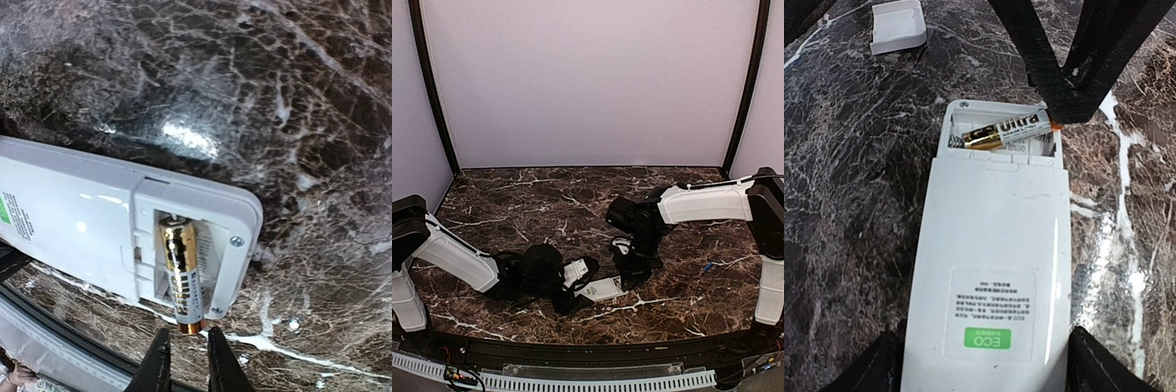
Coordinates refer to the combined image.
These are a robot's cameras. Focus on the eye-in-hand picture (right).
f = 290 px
L/R offset to the label @ (992, 312) from the tips, in inches?
0.1 to the right
Guess how far the label @ (992, 312) is from the lens. Use inches. Just the number.
3.4
what in-plane offset gets the end effector aligned with the battery @ (1005, 130) in the wrist cam view
Use inches.
0.4 to the right and 2.5 up
what's the forward distance to the battery @ (1005, 130) from the fingertips along the approach axis
Use inches. Just the number.
2.2
